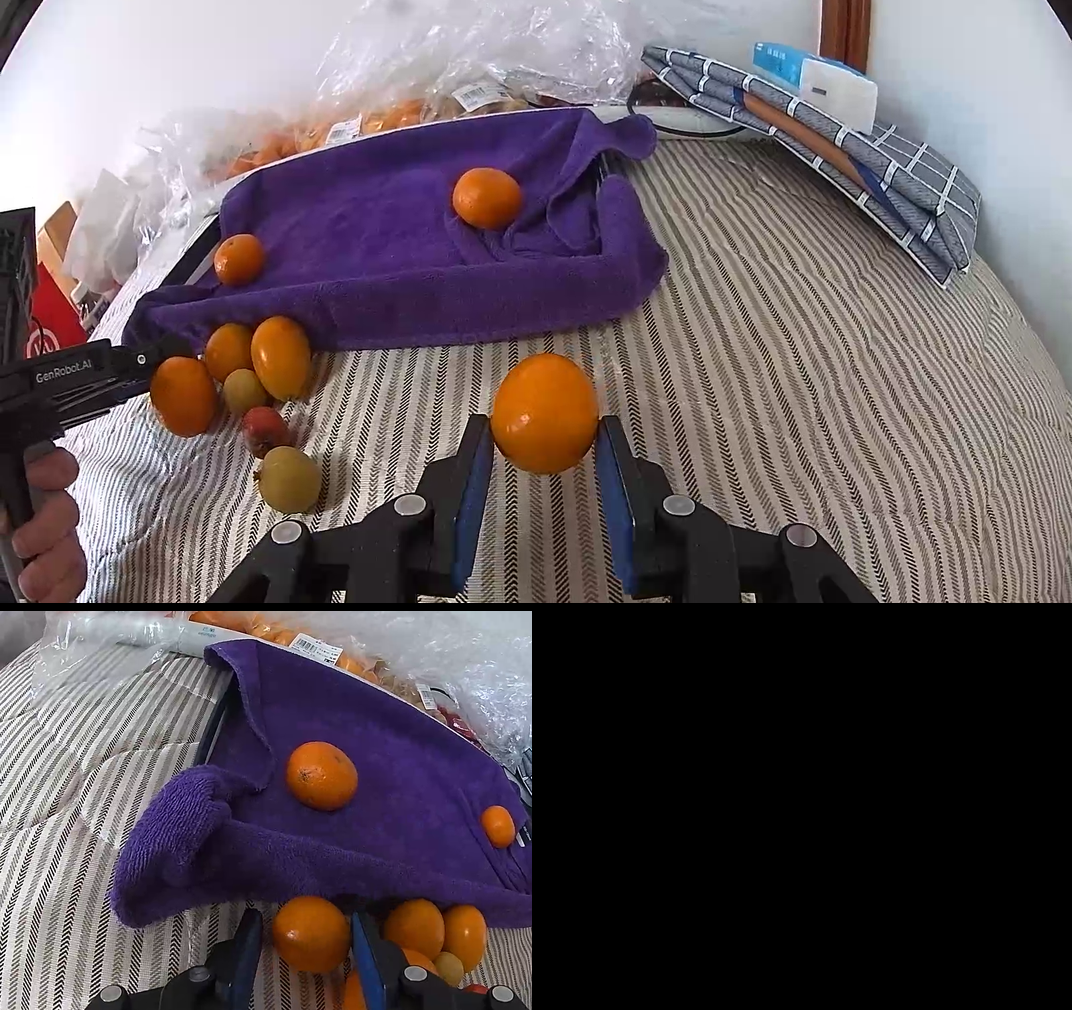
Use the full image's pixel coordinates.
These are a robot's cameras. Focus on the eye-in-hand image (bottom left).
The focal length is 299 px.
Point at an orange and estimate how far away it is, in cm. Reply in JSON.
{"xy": [312, 934], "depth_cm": 11.0}
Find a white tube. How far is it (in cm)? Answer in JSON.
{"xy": [142, 633], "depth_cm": 18.5}
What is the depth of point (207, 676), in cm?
22.3
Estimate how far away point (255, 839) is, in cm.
10.7
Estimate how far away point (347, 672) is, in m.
0.273
